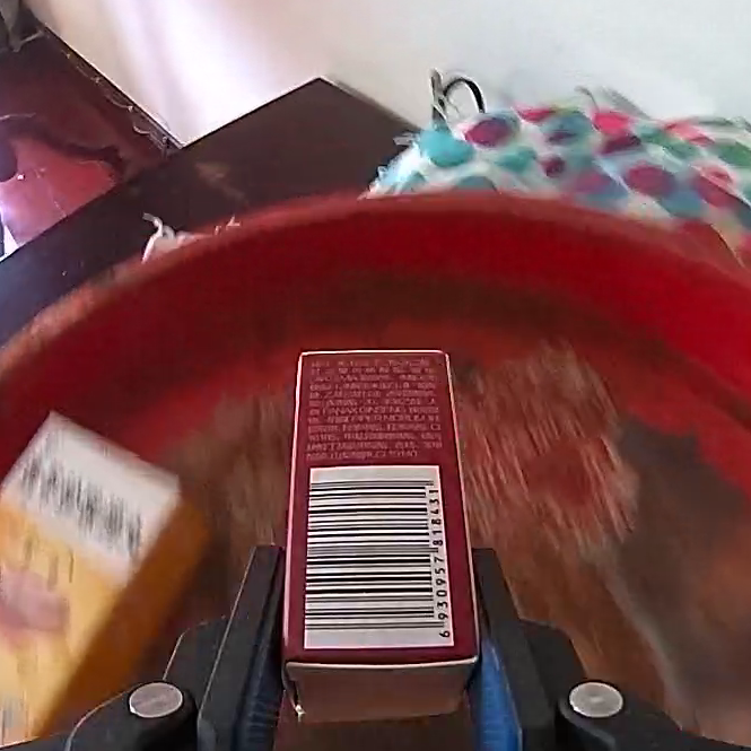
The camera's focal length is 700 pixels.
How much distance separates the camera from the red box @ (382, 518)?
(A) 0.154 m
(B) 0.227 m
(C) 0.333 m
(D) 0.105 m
D
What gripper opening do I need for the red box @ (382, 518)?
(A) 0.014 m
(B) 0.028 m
B
